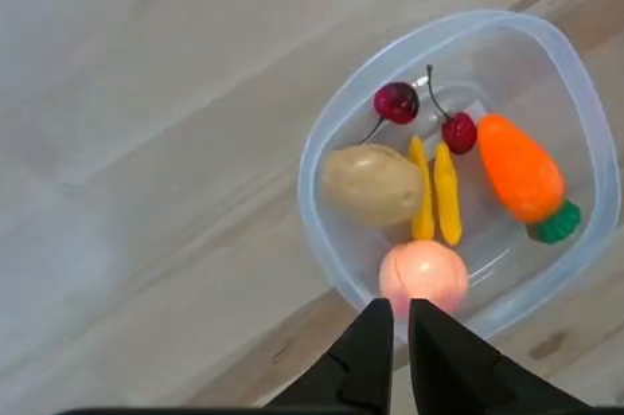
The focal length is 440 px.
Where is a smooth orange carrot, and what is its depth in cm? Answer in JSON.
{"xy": [522, 171], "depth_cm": 24.9}
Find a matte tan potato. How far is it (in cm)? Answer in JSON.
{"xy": [369, 183], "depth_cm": 23.2}
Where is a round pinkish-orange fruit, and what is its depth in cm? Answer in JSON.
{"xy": [422, 273], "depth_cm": 25.7}
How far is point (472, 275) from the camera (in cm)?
31.5
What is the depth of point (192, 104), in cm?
23.2
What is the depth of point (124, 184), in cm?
23.7
